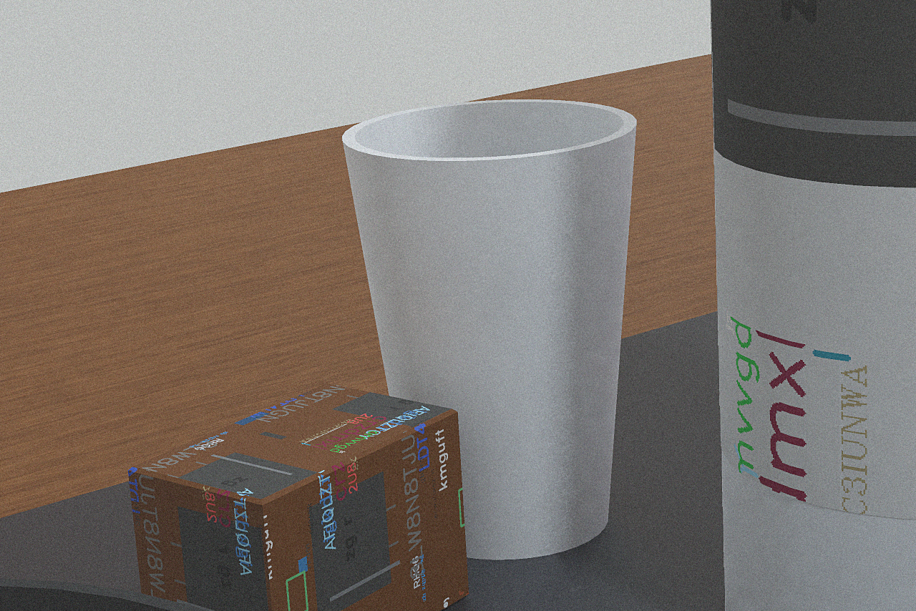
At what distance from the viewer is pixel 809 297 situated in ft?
1.288

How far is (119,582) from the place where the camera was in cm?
48.7

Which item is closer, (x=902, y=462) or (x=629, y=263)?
(x=902, y=462)

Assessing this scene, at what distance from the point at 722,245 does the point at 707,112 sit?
197.04 inches

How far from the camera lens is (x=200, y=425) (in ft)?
10.647

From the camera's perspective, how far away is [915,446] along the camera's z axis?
390 mm

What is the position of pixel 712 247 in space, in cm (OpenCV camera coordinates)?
(50.1, -11.5, 408.8)

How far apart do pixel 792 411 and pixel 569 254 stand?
0.259ft

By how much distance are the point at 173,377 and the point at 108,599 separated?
124.87 inches

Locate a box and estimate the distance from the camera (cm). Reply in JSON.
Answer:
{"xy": [308, 509], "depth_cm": 42.0}

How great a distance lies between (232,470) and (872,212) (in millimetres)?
140

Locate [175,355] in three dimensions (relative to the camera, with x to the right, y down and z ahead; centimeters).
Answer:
(-49.0, 8.6, 360.7)

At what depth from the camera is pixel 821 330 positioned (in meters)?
0.392

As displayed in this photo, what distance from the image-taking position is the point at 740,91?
1.302 feet

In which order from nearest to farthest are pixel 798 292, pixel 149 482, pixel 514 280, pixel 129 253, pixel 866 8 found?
pixel 866 8
pixel 798 292
pixel 149 482
pixel 514 280
pixel 129 253

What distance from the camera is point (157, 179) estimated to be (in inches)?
196.01

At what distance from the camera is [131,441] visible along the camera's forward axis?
319.0cm

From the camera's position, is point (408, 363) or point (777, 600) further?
point (408, 363)
